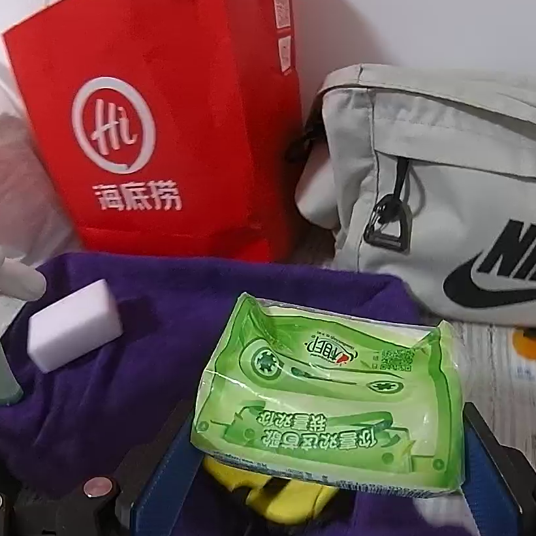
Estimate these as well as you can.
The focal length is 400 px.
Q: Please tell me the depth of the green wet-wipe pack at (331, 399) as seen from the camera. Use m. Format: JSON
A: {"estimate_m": 0.104}
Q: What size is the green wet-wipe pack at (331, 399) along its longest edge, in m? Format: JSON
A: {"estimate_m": 0.072}
